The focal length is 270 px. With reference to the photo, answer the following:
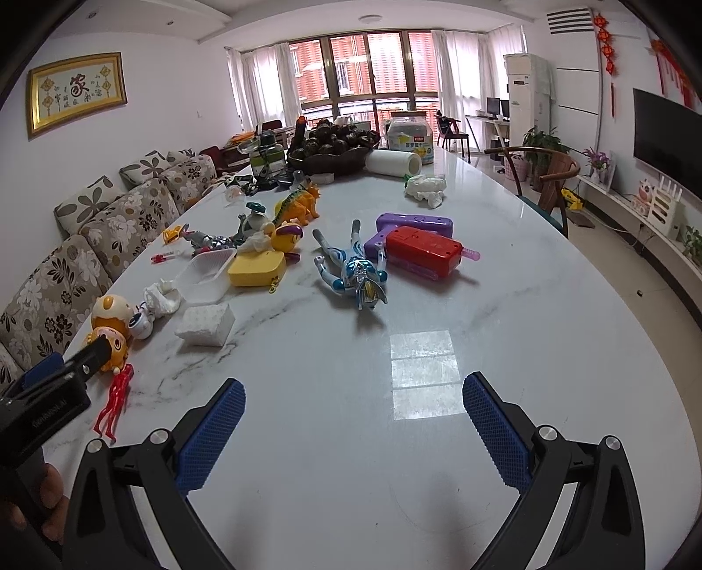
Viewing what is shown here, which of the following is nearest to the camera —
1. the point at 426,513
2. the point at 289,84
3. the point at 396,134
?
the point at 426,513

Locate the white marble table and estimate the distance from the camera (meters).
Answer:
(395, 438), 0.143 meters

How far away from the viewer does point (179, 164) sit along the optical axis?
5.622ft

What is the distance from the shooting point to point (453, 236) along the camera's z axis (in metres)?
0.308

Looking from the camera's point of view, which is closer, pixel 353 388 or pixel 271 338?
pixel 353 388

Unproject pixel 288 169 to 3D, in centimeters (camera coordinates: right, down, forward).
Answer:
(-16.2, -33.2, 59.4)

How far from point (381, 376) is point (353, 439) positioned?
48mm

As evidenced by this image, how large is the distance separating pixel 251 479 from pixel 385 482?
7.9 centimetres

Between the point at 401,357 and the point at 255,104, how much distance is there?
471.9cm

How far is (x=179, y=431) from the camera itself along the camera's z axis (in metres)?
0.062

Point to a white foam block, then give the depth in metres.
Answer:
[205, 324], 0.212 metres

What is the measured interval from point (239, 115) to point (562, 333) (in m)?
4.320

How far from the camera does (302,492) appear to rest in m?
0.123

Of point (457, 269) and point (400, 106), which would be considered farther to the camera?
point (400, 106)

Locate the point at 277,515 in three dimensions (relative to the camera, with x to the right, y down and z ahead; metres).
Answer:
(-0.042, 0.117, 0.111)

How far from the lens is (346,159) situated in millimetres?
511

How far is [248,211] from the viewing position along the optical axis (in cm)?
48.0

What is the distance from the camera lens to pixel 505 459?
0.064m

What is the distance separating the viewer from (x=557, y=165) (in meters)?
0.847
